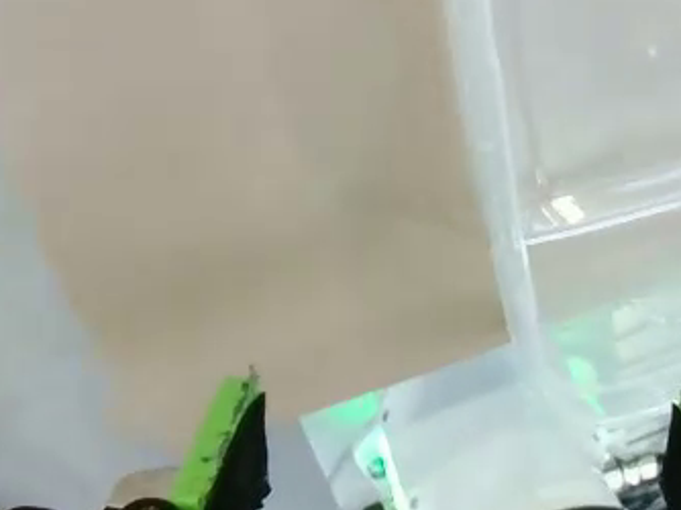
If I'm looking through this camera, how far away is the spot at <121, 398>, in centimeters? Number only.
33.2

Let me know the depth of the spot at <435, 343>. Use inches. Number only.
13.5

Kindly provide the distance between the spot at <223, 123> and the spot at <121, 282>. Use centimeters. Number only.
8.2

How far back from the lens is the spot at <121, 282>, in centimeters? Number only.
30.8

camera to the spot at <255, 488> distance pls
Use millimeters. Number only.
130

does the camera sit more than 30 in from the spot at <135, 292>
no

